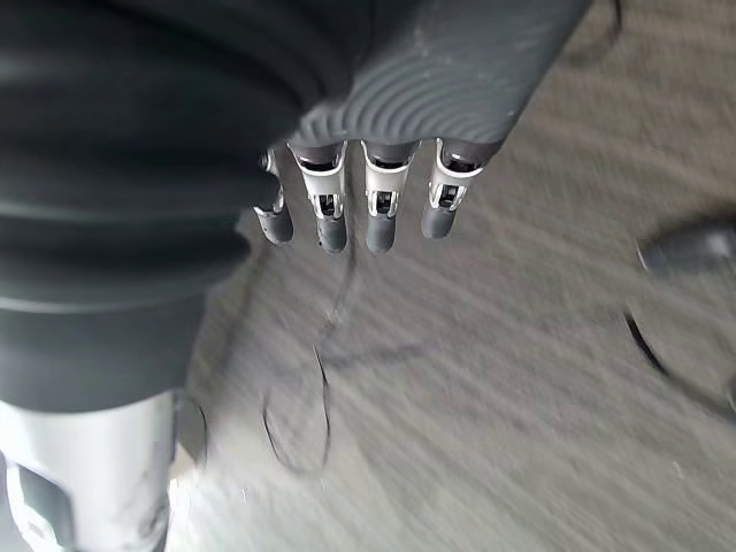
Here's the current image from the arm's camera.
Find out if the point at [315, 388] is farther than 50 in from the camera

no

Find out if the point at [315, 171] is farther than 9.6 in from the camera

no

Find out if the point at [628, 40] is farther than 9 in from the camera

yes

Find out if the point at [513, 215] is farther than 10 in from the camera

yes

Find out if the point at [599, 386] is farther than 50 in from the camera

no

Find out if the point at [268, 368] is farther than 60 in from the camera

no

Tell me how far it is between the point at [628, 40] and the point at [599, 386]. Give it in inches. Tell me briefly.

The distance is about 20.0 in.

What's the range from the camera to the point at [58, 416]? Give it in inches. Tell me briefly.

The point at [58, 416] sits about 2.4 in away.

